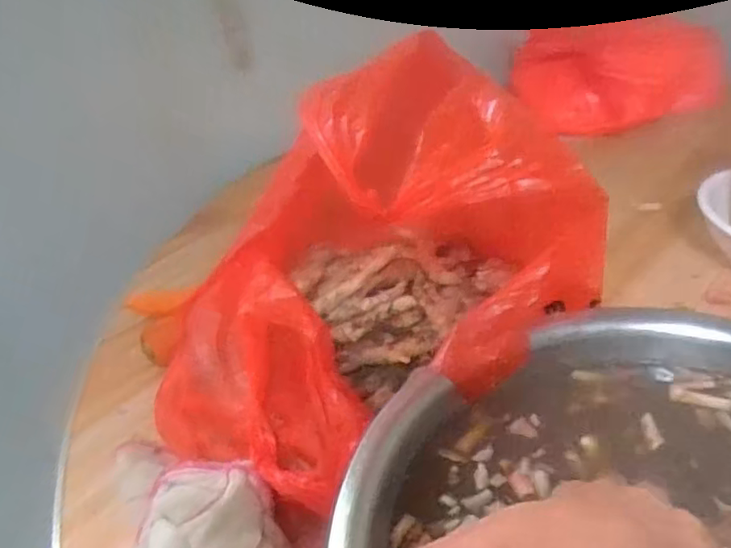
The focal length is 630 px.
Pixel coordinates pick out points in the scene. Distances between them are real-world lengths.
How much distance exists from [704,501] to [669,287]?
0.333 m

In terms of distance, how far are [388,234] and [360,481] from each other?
0.350m

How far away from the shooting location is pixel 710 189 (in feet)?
2.200

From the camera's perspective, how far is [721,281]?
644mm

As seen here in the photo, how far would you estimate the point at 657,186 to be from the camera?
2.623 feet

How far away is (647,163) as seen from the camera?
831 millimetres

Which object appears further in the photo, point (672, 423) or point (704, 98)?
point (704, 98)

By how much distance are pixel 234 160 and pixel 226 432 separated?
567 millimetres

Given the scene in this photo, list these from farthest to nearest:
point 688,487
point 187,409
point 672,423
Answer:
point 187,409, point 672,423, point 688,487

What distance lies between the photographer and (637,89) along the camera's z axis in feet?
2.957

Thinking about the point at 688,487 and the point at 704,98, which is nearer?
the point at 688,487

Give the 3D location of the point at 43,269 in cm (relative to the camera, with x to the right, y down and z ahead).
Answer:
(-33.5, -0.5, 66.0)

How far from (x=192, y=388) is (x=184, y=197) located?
42.8 cm

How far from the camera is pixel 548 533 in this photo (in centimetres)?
26.7

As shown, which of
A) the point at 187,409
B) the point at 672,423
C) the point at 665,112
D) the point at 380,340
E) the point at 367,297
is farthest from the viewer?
the point at 665,112

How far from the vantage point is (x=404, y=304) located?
569 mm

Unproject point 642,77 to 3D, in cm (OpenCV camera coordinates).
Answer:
(39.9, -28.2, 89.4)

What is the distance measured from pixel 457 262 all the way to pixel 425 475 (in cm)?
29.5

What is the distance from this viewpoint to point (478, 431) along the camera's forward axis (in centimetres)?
41.2

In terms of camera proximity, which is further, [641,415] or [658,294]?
[658,294]

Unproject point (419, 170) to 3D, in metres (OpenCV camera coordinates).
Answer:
(0.031, -0.060, 0.362)

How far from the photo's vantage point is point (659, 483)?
0.374 metres

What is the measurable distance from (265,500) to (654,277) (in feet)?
1.531
